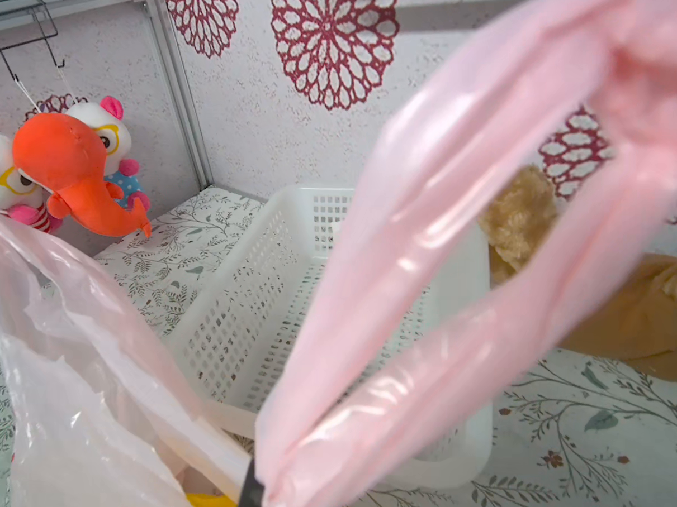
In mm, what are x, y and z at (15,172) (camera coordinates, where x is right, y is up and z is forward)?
(-473, 111, 479)

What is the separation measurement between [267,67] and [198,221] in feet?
0.938

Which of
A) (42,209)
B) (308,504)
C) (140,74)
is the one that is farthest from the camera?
(140,74)

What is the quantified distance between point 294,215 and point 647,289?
0.372 m

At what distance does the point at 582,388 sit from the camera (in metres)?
0.397

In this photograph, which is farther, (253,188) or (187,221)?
(253,188)

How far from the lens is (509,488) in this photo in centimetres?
32.7

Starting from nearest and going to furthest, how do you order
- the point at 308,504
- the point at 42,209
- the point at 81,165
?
the point at 308,504
the point at 81,165
the point at 42,209

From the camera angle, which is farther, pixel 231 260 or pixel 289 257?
pixel 289 257

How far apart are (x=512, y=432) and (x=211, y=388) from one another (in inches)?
11.14

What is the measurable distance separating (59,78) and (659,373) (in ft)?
2.829

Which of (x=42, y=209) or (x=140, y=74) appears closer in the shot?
(x=42, y=209)

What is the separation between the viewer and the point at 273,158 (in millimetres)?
709

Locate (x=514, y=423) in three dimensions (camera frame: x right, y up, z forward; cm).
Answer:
(15.5, -14.6, 37.0)

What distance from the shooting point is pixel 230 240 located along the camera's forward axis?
63.9 centimetres

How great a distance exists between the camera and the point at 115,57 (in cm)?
64.3

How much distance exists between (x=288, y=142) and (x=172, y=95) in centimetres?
30.2

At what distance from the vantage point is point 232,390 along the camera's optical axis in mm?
387

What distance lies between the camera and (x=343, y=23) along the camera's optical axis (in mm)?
512

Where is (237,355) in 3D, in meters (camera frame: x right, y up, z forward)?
(-0.115, -0.107, 0.403)

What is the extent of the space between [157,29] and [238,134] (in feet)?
0.774

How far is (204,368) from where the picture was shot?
35.5cm

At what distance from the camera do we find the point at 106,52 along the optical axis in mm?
627
